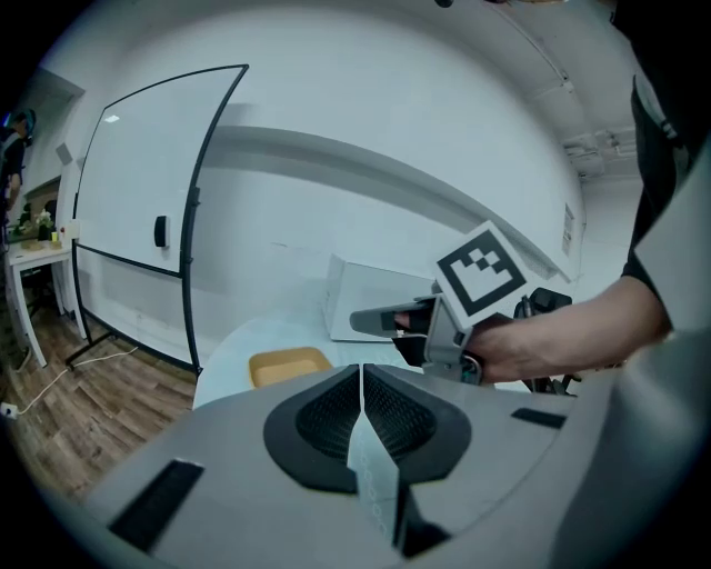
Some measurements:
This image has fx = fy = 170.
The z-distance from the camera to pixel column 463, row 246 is 117 millimeters.
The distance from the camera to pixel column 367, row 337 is 525 millimeters.
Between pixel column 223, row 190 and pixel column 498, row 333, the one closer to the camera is pixel column 498, row 333.
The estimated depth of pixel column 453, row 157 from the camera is 668 millimeters.
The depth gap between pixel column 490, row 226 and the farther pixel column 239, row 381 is 164 millimeters.
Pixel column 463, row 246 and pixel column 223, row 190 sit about 1025 millimeters from each other.
